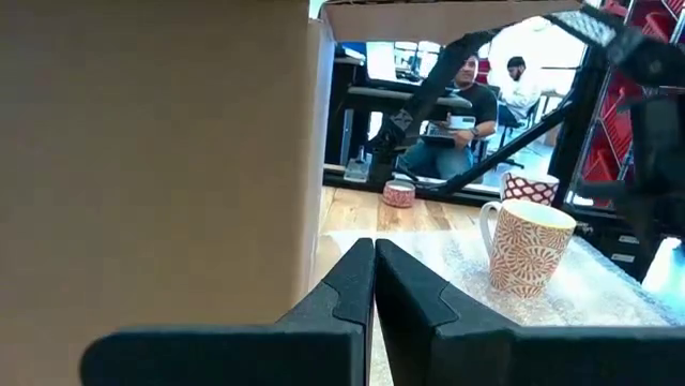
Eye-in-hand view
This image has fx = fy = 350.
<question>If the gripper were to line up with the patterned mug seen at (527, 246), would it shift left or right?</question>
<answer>right</answer>
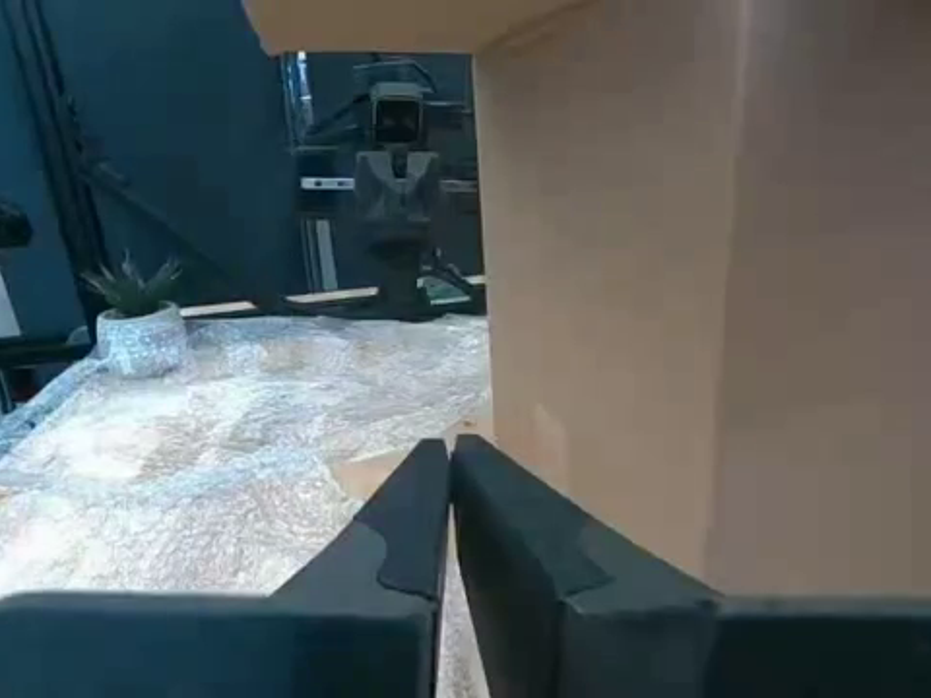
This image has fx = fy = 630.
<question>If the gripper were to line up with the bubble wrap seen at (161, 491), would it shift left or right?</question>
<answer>left</answer>
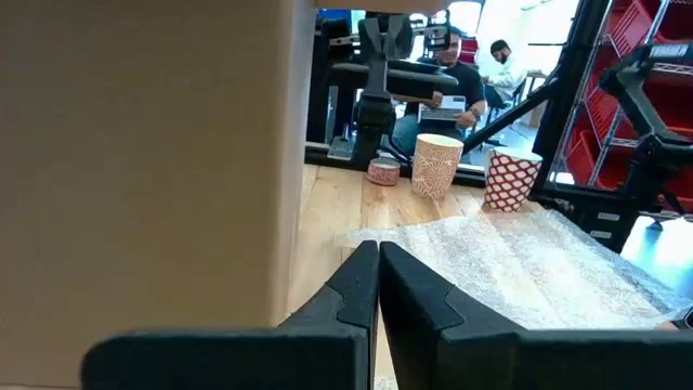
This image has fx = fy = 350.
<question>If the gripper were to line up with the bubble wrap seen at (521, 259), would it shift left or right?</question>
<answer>right</answer>
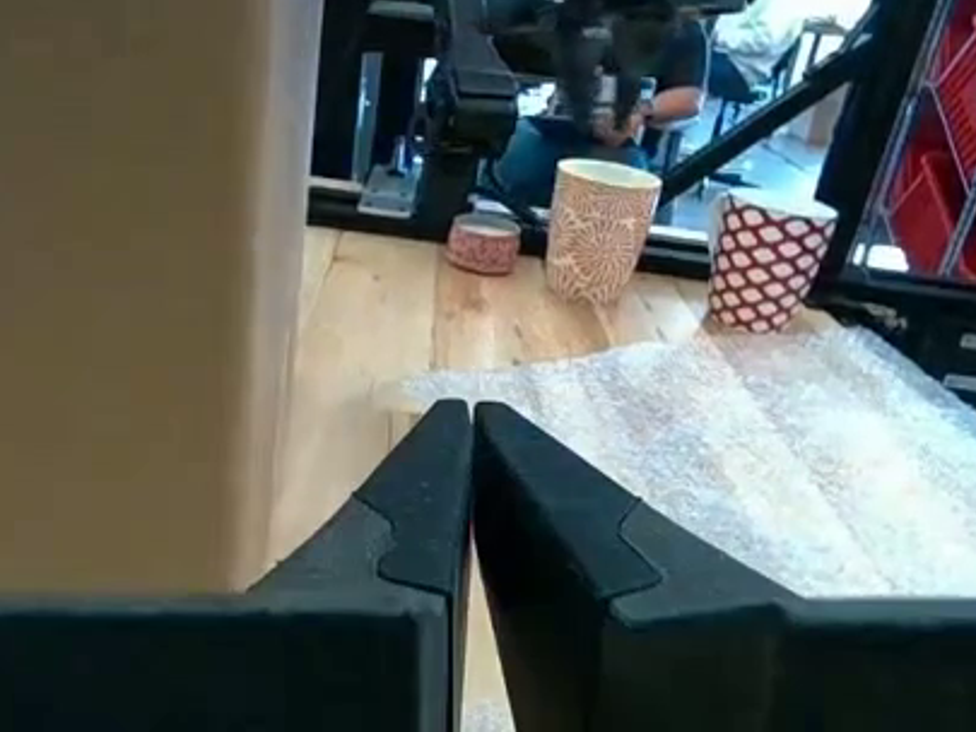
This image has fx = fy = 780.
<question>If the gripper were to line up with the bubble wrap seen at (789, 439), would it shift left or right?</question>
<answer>right</answer>
